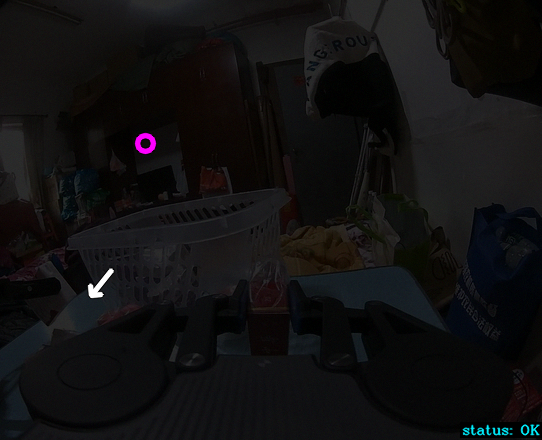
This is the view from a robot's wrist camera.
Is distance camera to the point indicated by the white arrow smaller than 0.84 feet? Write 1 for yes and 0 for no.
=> 0
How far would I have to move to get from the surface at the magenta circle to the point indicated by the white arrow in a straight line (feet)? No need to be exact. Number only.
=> 11
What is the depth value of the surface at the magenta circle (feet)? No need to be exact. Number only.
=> 10
